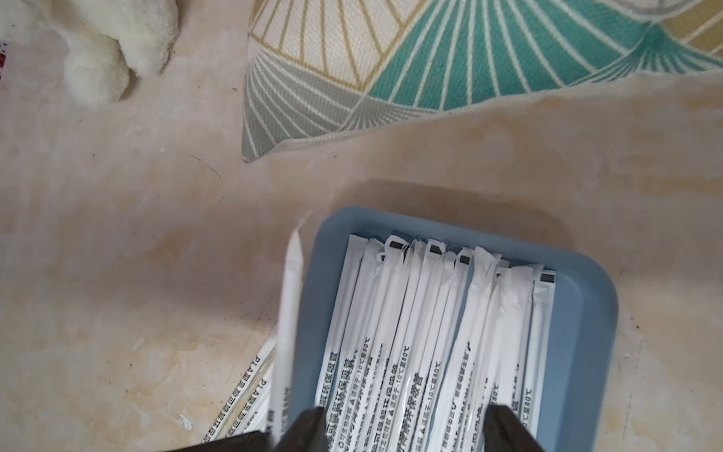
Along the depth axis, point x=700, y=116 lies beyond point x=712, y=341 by 25mm.
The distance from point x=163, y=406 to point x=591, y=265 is 359mm.
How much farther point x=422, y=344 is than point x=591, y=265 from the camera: 44mm.
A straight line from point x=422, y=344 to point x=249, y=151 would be 165mm long.
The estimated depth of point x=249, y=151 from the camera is 223mm.
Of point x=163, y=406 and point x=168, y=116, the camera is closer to point x=163, y=406.
